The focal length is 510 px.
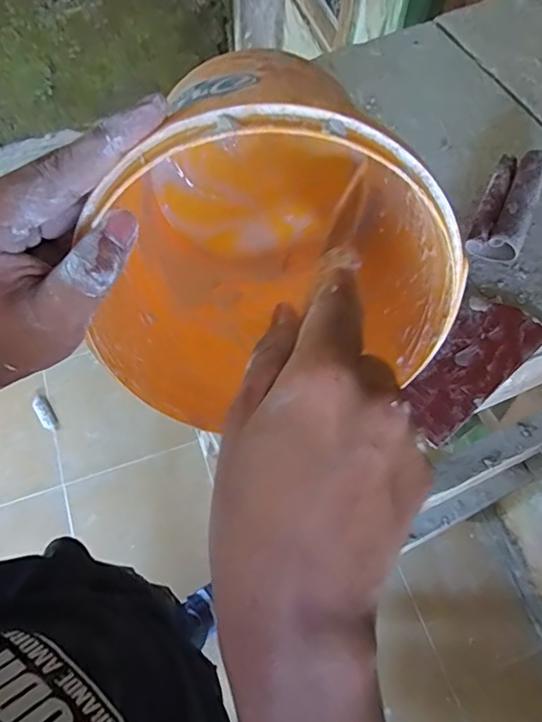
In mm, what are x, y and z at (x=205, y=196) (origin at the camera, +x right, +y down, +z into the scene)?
(-43, -108, 335)

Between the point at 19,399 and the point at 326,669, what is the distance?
1519 mm

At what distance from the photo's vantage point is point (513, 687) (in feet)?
3.943

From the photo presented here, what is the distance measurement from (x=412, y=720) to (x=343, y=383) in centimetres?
138.9

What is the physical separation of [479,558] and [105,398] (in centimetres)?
112.1

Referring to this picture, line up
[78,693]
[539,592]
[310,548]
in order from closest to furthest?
[310,548] < [78,693] < [539,592]

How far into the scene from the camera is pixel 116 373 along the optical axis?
243mm

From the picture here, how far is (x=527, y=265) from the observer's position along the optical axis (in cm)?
37.6

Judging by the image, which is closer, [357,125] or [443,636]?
[357,125]

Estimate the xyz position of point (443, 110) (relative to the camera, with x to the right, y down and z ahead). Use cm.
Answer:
(15.3, -22.3, 45.4)

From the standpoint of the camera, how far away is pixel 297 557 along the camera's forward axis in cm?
16.1

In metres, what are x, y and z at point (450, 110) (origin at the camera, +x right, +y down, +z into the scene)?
(0.159, -0.223, 0.454)

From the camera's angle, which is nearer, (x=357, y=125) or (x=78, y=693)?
(x=357, y=125)

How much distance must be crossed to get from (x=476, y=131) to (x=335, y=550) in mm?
413

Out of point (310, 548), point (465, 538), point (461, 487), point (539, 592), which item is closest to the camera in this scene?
point (310, 548)

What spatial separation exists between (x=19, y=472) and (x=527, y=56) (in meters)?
1.474

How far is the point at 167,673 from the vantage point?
39.0 centimetres

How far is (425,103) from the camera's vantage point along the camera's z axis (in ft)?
1.497

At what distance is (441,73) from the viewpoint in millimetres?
479

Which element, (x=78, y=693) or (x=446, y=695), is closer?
(x=78, y=693)

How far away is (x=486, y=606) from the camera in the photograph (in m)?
1.279

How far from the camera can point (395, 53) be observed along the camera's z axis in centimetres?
48.9

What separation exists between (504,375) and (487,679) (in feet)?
3.974
